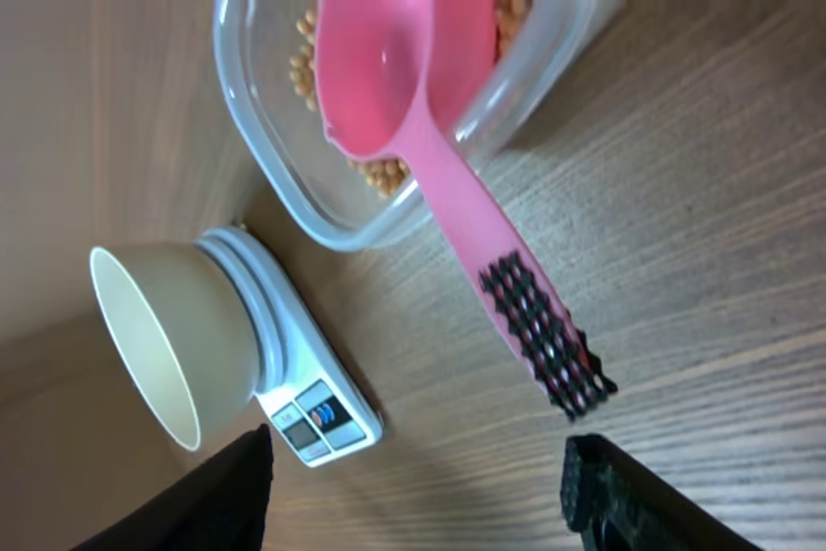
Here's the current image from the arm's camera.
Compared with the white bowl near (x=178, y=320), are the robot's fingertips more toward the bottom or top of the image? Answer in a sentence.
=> The robot's fingertips are closer to the bottom edge than the white bowl near (x=178, y=320).
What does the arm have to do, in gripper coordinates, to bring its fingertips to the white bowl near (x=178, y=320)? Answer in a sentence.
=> Go 6.3 inches to the left, 3.4 inches down and 7.9 inches forward.
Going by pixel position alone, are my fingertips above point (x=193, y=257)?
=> Nope.
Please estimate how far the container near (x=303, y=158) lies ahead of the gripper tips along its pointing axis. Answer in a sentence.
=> The approach-axis offset between the TCP and the container near (x=303, y=158) is 5.6 inches.
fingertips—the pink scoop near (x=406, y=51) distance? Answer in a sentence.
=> The distance from the fingertips to the pink scoop near (x=406, y=51) is 5.6 inches.
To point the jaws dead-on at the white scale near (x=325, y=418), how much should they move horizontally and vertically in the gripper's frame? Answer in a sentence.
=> The gripper should go 3.2 inches to the left and 7.7 inches down.
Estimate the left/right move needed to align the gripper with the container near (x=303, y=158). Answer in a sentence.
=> Relative to the jaws, the side-to-side position of the container near (x=303, y=158) is 2.1 inches to the left.
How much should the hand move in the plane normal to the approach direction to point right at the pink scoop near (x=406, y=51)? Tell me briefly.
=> Go 0.3 inches to the left and 2.8 inches up.
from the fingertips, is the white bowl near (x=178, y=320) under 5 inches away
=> Nope
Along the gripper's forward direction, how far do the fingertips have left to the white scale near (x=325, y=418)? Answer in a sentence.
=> The gripper's remaining advance to be level with the white scale is 9.4 inches.
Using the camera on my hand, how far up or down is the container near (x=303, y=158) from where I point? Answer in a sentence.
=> The up/down offset of the container near (x=303, y=158) from the tool axis, in the gripper's own frame, is 1.1 inches up.
